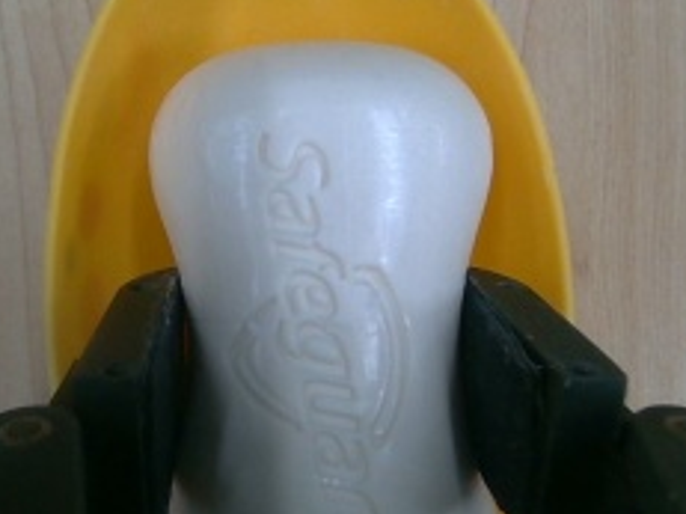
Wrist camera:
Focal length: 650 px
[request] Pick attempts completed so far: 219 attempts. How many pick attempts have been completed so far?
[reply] A total of 219 attempts have been completed so far.
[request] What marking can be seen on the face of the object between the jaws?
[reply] It bears raised or engraved lettering beginning with "Safeguar", along with curved outlines around part of the word.
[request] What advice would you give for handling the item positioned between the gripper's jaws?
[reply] Grip it evenly at its narrowed middle with moderate pressure, as its smooth surface could slip.
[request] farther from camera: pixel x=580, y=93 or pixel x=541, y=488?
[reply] pixel x=580, y=93
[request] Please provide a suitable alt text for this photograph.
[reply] A white bar of soap sits between two dark gripper jaws, with a yellow dish beneath it on a wood-grain surface.
